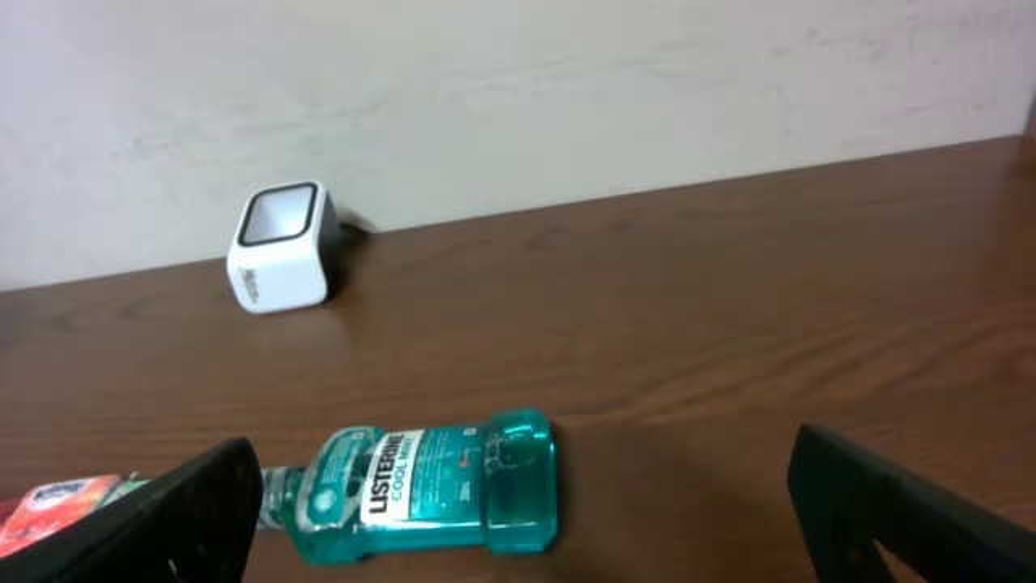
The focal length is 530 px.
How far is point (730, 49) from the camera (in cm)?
51.1
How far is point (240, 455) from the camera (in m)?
0.09
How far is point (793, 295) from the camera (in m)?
0.39
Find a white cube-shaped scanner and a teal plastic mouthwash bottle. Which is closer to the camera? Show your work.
White cube-shaped scanner: pixel (282, 258), depth ~ 46.7 cm
Teal plastic mouthwash bottle: pixel (441, 486), depth ~ 25.1 cm
Compare the depths: 25.1 < 46.7
Answer: teal plastic mouthwash bottle
